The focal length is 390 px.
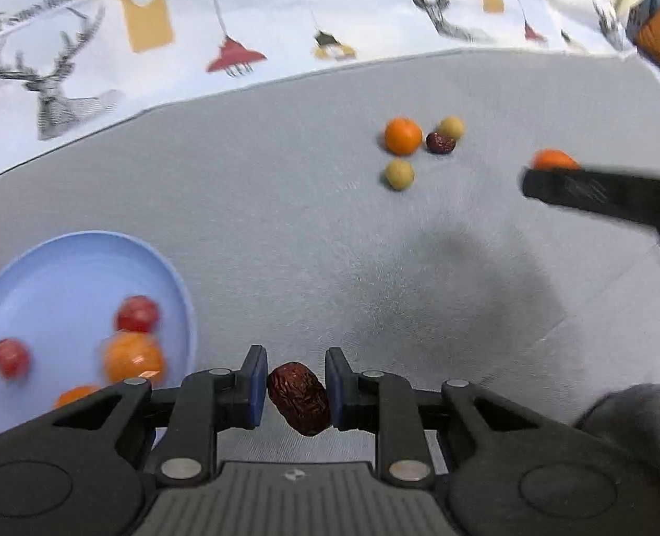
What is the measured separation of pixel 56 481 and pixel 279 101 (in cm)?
41.8

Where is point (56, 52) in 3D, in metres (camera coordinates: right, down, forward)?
(-0.355, -0.286, 0.357)

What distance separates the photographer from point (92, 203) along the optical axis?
0.999 feet

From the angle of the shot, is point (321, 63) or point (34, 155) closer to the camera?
point (34, 155)

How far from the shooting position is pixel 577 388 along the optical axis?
22.9 centimetres

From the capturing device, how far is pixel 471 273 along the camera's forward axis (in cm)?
28.4

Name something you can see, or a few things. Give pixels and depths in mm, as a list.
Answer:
- grey cloth (289,237): 294 mm
- wrinkled dark red date (300,404): 123 mm
- light blue plate (64,274): 249 mm

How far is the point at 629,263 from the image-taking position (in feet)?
0.99

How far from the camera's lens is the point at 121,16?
0.38 metres

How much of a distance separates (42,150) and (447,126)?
45.9 centimetres

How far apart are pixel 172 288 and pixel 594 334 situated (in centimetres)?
31.8

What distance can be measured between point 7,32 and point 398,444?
0.60 meters

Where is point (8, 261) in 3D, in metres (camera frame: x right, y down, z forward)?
(-0.287, -0.005, 0.260)

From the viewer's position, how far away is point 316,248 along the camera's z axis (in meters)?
0.29

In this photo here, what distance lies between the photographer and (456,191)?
0.34 meters

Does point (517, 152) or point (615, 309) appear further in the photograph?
point (517, 152)

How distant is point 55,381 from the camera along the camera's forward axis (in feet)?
0.68

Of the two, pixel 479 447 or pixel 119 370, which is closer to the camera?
pixel 479 447
